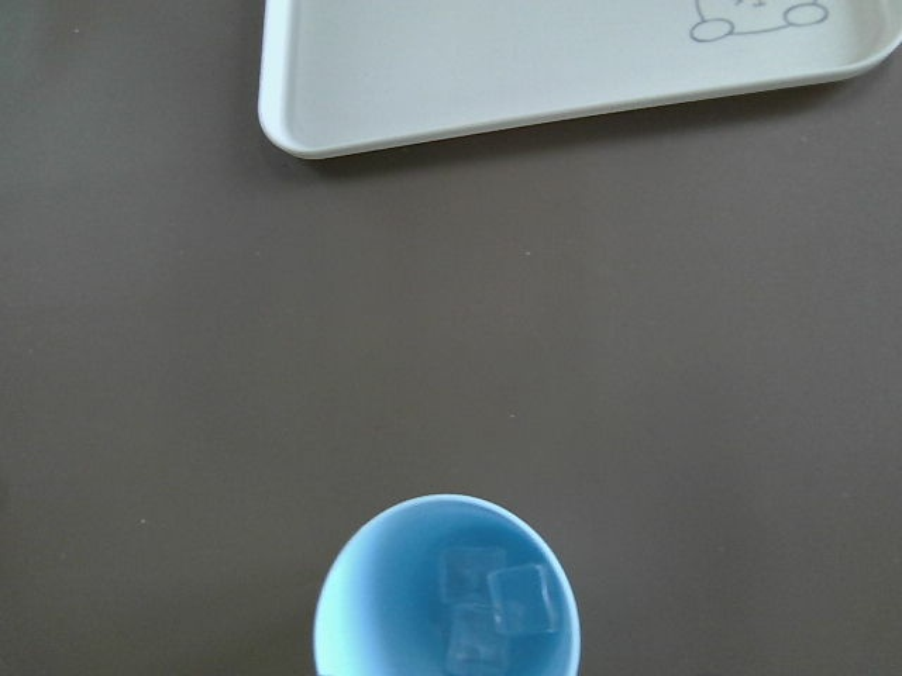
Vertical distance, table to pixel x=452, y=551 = 22 mm
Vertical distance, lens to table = 277 mm
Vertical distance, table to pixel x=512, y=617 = 19 mm
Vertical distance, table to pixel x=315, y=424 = 0 mm
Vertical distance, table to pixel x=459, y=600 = 17 mm
